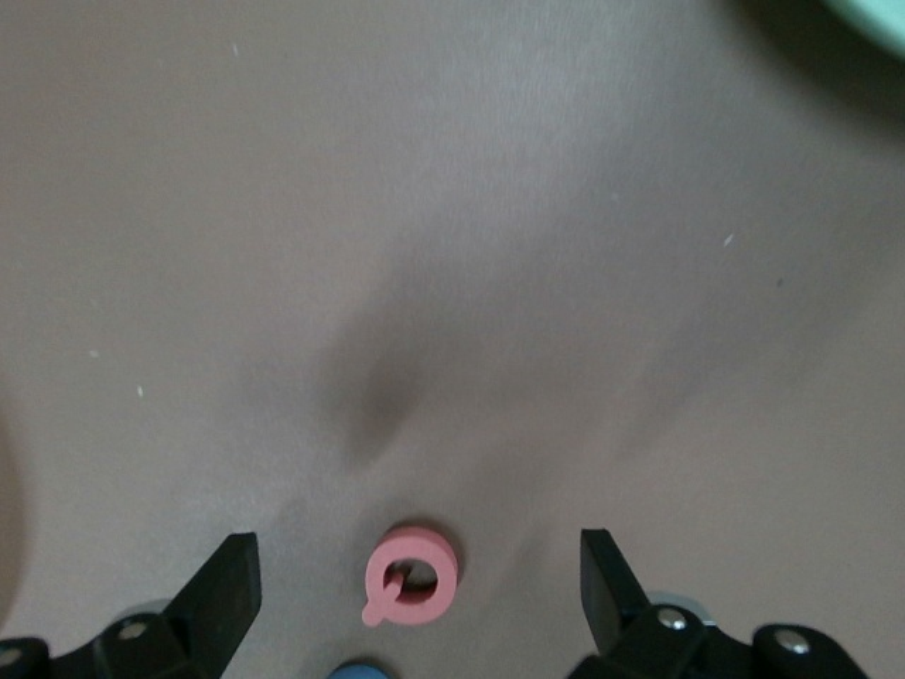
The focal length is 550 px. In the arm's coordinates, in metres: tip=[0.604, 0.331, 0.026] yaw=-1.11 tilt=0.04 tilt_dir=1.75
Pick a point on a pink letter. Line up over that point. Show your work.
Pink letter: pixel (412, 575)
Where the gripper would land: (427, 502)
Offset right in the image ≈ -0.006 m
Offset up in the image ≈ -0.027 m
Image right, in the arm's axes = (cos(yaw), sin(yaw)) = (cos(-1.11), sin(-1.11)) = (0.445, -0.896)
Image up, in the arm's axes = (-sin(yaw), cos(yaw)) = (0.896, 0.445)
Move = offset right × image right + offset up × image up = -0.006 × (0.445, -0.896) + (-0.027) × (0.896, 0.445) = (-0.027, -0.007) m
New position = tip + move = (0.604, 0.331) + (-0.027, -0.007) = (0.577, 0.324) m
Distance to move = √((-0.027)² + (-0.007)²) = 0.028 m
Lined up to begin with (within 0.02 m)? 0.028 ≥ 0.02, so no
